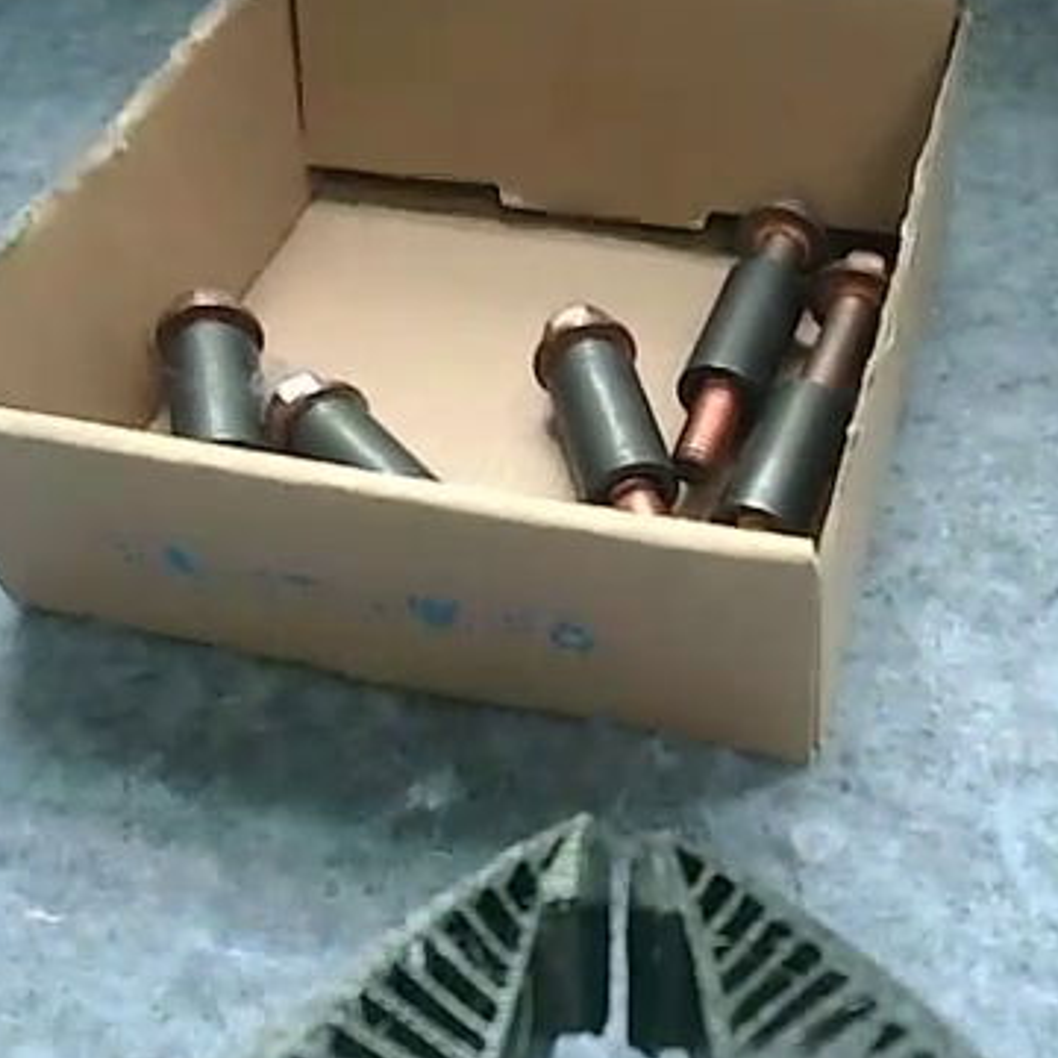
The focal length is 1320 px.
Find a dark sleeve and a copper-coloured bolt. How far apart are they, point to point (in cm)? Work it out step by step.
Dark sleeve: at (615, 436), depth ≈ 24.1 cm
Copper-coloured bolt: at (577, 342), depth ≈ 25.6 cm
Gap in the image plane ≈ 2.2 cm
Depth gap = 25.6 - 24.1 = 1.5 cm
Straight-line distance = √(gap in the image plane² + depth gap²) = √(2.2² + 1.5²) = 2.7 cm
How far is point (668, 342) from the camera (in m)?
0.280
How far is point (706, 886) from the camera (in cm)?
11.4
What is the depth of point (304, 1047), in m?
0.091
